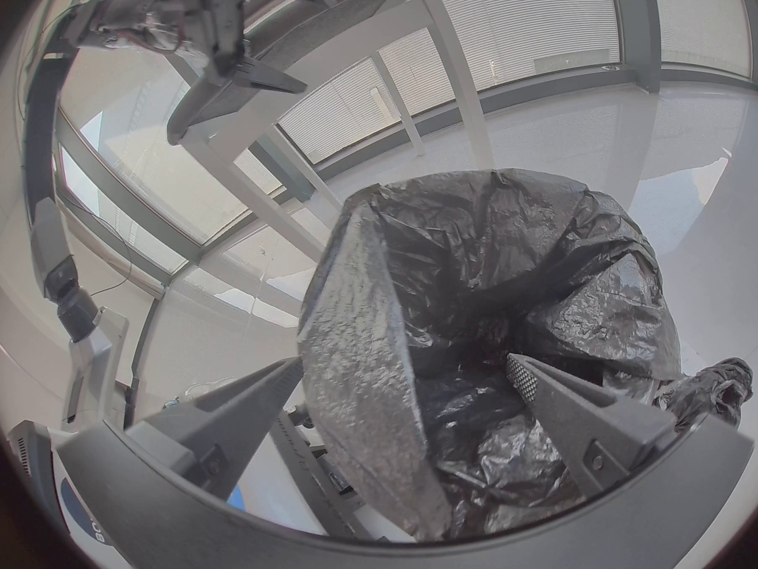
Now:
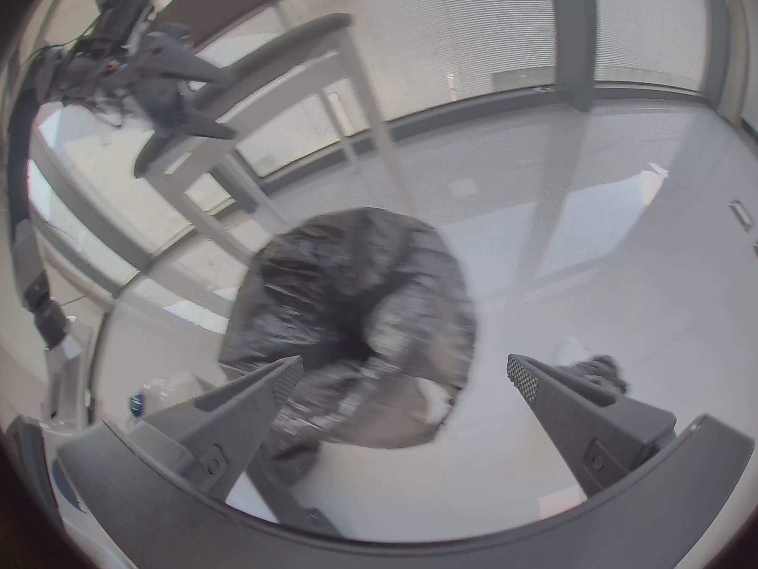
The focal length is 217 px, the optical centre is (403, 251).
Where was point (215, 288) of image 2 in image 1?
[267, 278]
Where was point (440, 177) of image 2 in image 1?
[517, 157]
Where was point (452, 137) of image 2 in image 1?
[522, 116]
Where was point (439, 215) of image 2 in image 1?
hidden
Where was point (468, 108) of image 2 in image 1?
[536, 86]
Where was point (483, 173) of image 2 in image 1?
[564, 153]
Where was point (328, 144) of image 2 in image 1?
[387, 126]
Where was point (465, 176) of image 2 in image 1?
[545, 156]
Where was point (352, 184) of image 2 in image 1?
[416, 167]
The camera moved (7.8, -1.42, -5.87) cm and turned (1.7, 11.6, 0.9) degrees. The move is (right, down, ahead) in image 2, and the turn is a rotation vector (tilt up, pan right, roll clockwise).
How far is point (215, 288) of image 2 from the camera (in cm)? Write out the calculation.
Match in image 1: (267, 278)
Lens distortion: too large to triangulate
Depth by eye: about 66.0 cm
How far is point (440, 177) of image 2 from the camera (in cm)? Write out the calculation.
Match in image 1: (517, 157)
Lens distortion: too large to triangulate
Depth by eye: about 61.8 cm
